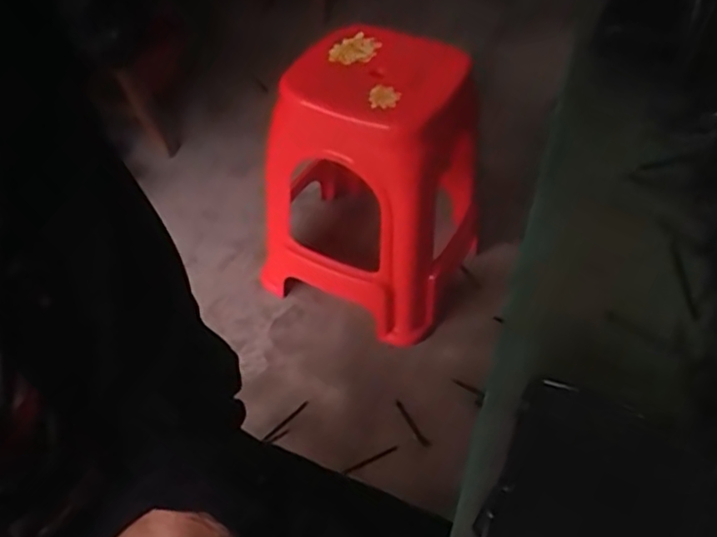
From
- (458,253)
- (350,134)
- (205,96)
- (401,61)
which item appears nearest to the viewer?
(350,134)

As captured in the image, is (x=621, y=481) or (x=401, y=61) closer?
(x=621, y=481)

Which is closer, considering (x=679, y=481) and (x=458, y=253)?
(x=679, y=481)

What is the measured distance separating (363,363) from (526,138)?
57.2cm

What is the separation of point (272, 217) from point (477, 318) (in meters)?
0.467

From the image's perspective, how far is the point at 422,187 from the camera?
1179 mm

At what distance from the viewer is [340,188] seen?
5.097 feet

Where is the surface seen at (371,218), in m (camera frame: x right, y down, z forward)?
(0.030, -0.115, 1.519)

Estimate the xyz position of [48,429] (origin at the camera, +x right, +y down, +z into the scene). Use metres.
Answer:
(-0.126, 0.065, 0.271)

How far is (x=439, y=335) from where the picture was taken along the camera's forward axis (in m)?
1.338

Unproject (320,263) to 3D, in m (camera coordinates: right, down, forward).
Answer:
(-0.074, -0.009, 1.291)

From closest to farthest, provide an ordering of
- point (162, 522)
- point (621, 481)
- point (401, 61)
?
point (162, 522) < point (621, 481) < point (401, 61)

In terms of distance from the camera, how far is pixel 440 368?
50.55 inches

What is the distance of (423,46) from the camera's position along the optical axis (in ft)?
4.006

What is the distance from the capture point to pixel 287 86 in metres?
1.180

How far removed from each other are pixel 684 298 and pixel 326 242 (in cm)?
107.3

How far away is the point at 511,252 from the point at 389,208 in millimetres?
391

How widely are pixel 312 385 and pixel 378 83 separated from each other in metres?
0.564

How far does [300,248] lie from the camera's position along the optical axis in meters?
1.299

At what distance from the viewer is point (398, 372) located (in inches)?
50.53

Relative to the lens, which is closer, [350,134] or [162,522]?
[162,522]

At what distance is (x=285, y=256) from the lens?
133.6 cm

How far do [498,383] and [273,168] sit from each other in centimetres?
82.2
